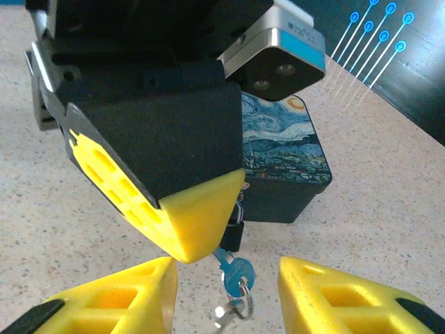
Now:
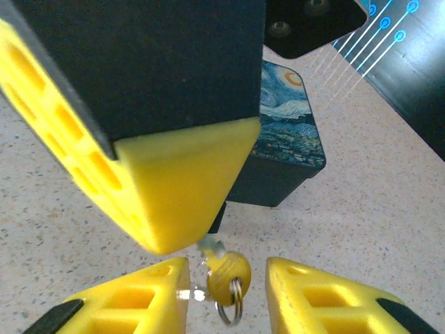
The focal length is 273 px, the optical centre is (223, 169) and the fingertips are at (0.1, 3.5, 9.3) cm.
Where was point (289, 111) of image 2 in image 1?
[294, 134]
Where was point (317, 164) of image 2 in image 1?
[323, 180]
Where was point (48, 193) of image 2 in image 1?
[89, 227]
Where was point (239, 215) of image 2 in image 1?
[258, 233]
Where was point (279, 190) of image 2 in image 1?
[293, 207]
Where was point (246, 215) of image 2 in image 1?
[264, 232]
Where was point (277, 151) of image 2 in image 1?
[285, 172]
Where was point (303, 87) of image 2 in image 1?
[306, 109]
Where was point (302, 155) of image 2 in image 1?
[308, 173]
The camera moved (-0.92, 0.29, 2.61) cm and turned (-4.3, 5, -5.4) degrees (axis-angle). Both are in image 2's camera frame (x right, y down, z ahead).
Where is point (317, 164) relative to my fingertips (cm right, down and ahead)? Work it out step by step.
Same point in image 1: (323, 180)
Lens distortion: small
Corrected for the turn = (323, 180) rotated by (4.3, -5, 5.4) degrees = (296, 167)
Disparity in x = 296 - 317 = -21 px
Pixels from centre = 296 - 223 = 73 px
Depth = (focal length * move right - pixels from centre * move ahead) / disparity = (273 * (-0.92) - 73 * 2.61) / (-21) = (-251.16 - 190.53) / (-21) = -441.69 / (-21) = 21.0 cm
Right of the camera = (x - centre x) * depth / focal length = (317 - 223) * 21.0 / 273 = 7.2 cm
Down from the camera = (y - centre y) * depth / focal length = (164 - 169) * 21.0 / 273 = -0.4 cm
From the fingertips = (right, down, depth) - fingertips = (7.2, -0.4, 21.0) - (0.1, 3.5, 9.3) = (7.1, -3.9, 11.7) cm
Would the fingertips close on that exact spot? no
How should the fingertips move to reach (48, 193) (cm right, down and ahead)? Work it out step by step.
Same point in image 1: (89, 227)
Lens distortion: small
Corrected for the turn = (89, 227) rotated by (4.3, -5, 5.4) degrees = (56, 194)
Disparity in x = 56 - 48 = 8 px, too small to triangulate
Depth ~ 20.7 cm
Right of the camera = (x - centre x) * depth / focal length = (48 - 223) * 20.7 / 273 = -13.3 cm
Down from the camera = (y - centre y) * depth / focal length = (193 - 169) * 20.7 / 273 = 1.8 cm
From the fingertips = (right, down, depth) - fingertips = (-13.3, 1.8, 20.7) - (0.1, 3.5, 9.3) = (-13.4, -1.7, 11.4) cm
Would the fingertips close on that exact spot? no
